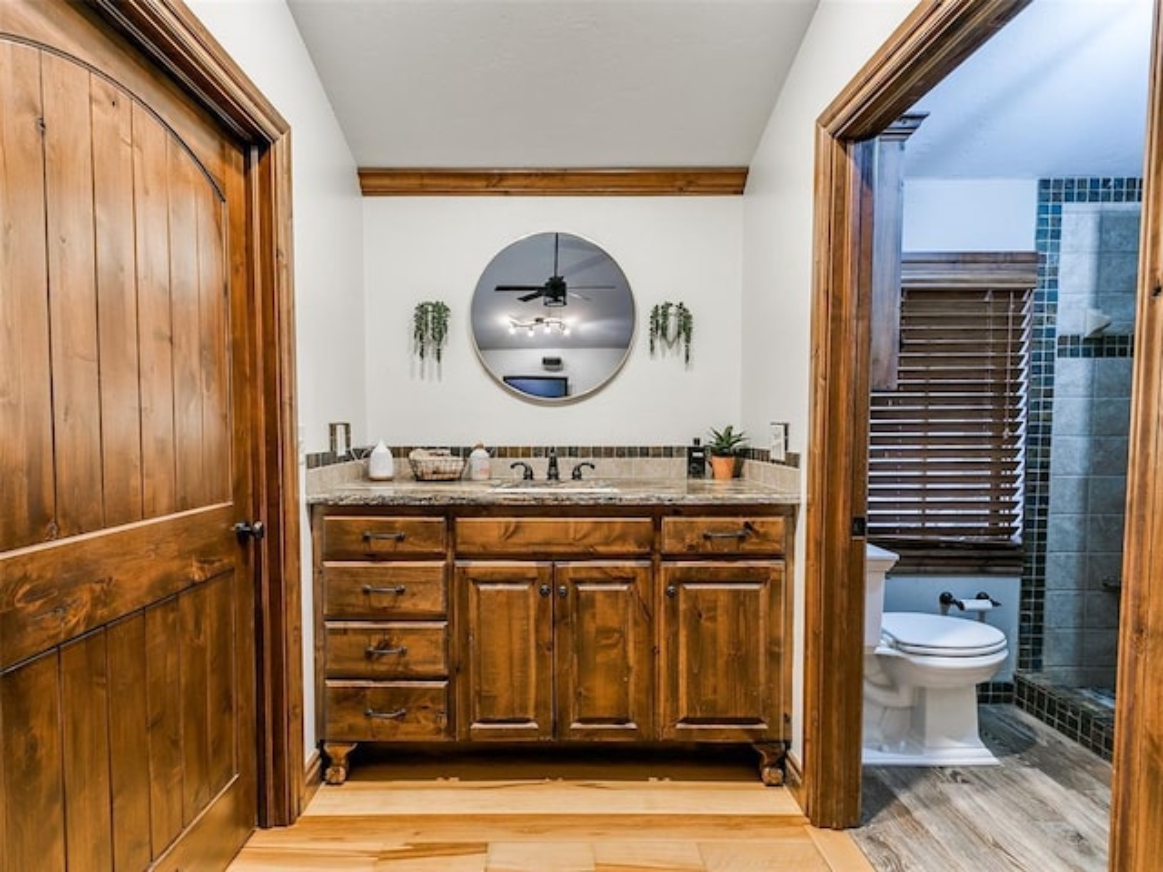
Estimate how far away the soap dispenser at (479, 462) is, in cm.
258.8
